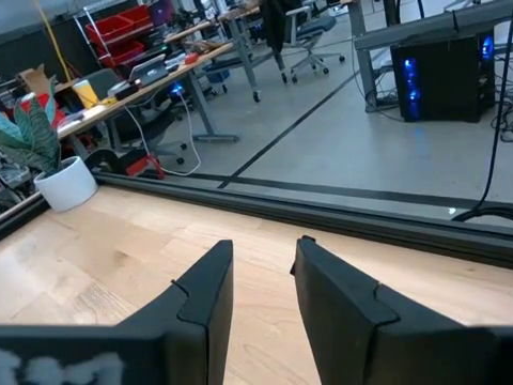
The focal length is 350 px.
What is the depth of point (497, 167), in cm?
156.3
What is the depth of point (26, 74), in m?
4.319
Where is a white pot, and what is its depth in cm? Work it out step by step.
Location: (67, 188)
Opposite edges: (45, 198), (89, 172)
Size in the image = sqrt((89 - 45)^2 + (198 - 172)^2) = 51 px
True size: about 9.5 cm
Distance = focal length * true size / size in the image = 350 * 9.5 / 51 = 65.2 cm
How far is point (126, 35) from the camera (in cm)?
481.8
